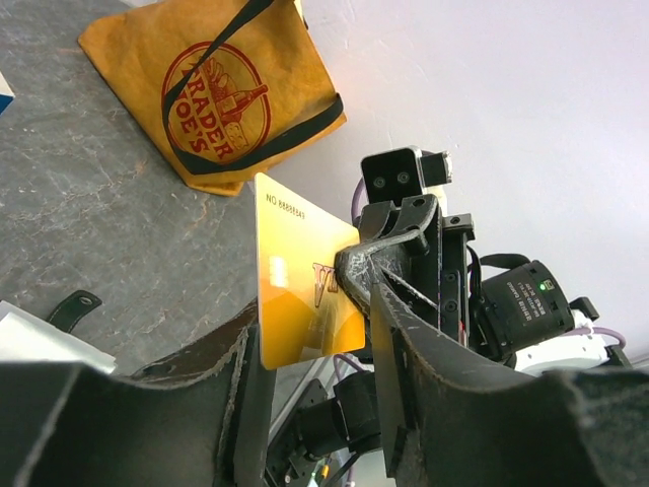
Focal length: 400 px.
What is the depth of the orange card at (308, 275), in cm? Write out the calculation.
True span ≈ 5.3 cm
Edge pixels: (305, 200), (313, 359)
Span in the image = √((313 - 305)² + (359 - 200)²) = 159 px
Depth = focal length × true span / span in the image = 400 × 5.3 / 159 = 13.3 cm
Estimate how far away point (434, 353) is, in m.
0.084
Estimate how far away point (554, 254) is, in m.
0.699
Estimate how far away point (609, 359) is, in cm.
42.0
